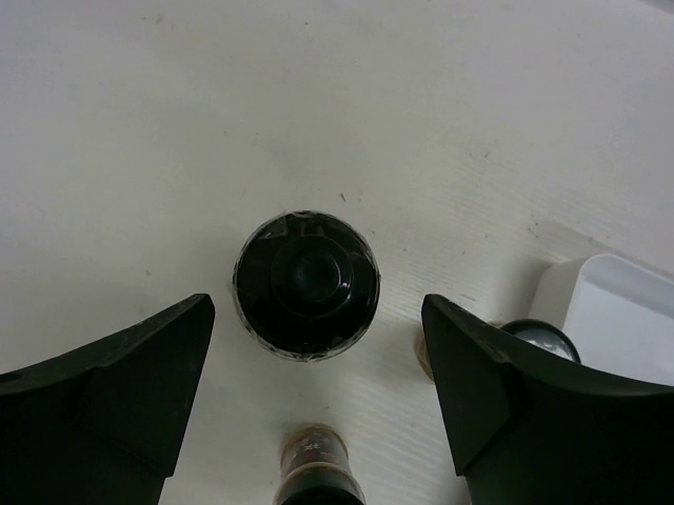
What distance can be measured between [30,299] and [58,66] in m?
0.16

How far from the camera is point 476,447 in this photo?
9.6cm

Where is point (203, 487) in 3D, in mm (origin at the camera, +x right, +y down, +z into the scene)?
(-74, 136, 241)

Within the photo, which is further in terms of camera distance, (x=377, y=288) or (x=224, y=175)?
(x=224, y=175)

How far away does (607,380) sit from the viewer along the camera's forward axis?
2.80 inches

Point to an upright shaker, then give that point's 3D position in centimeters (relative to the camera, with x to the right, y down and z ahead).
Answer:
[306, 282], at (-0.8, 0.8, 14.0)

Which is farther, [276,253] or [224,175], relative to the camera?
[224,175]

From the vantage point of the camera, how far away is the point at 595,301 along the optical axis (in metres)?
0.27

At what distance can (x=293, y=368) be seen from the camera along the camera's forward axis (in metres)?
0.26

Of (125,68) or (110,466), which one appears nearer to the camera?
(110,466)

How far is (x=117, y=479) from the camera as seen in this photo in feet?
0.28

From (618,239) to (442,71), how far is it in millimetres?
171

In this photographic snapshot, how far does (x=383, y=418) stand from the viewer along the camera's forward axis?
254 mm

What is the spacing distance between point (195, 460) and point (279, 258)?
0.554ft

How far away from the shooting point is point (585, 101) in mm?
297

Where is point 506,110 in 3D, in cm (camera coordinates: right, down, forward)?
(12.6, -10.5, 29.1)

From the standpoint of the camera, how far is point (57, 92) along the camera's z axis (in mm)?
274

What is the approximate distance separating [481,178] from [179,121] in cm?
21.0
